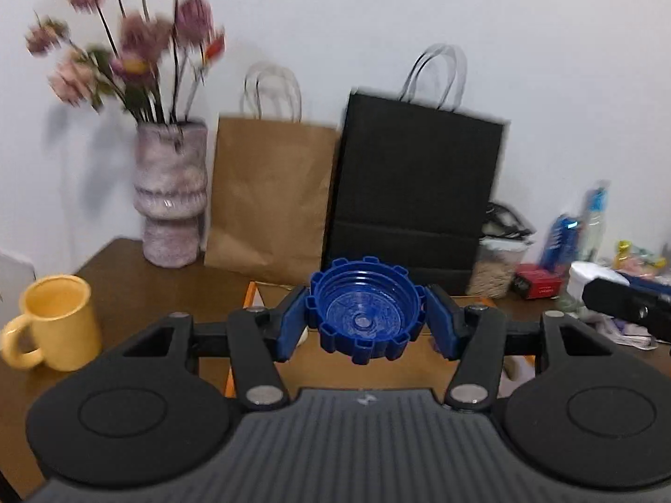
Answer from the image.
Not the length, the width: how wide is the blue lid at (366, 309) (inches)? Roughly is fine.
2 in
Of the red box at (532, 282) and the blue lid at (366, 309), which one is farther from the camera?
the red box
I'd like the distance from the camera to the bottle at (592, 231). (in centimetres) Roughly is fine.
70 cm
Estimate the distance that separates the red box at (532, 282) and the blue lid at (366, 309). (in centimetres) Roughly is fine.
61 cm
